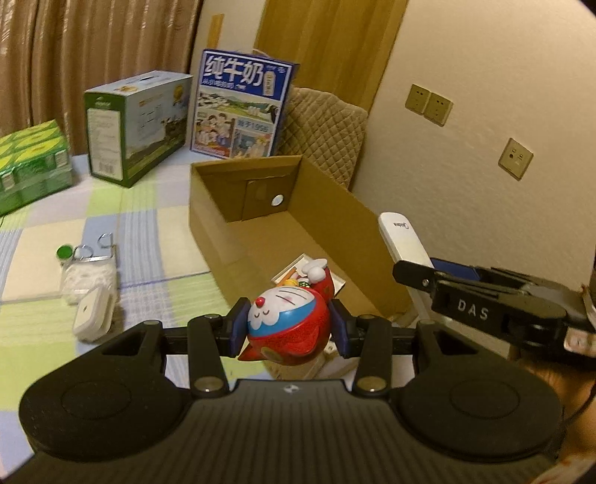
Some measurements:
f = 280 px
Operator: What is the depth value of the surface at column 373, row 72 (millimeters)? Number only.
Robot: 824
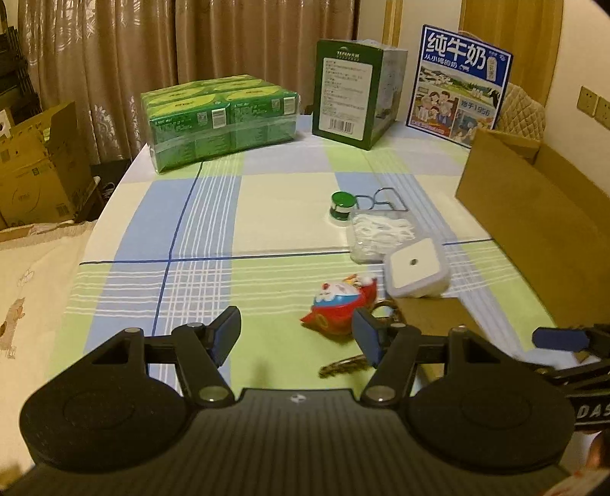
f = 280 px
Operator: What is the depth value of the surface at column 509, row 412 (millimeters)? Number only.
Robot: 43
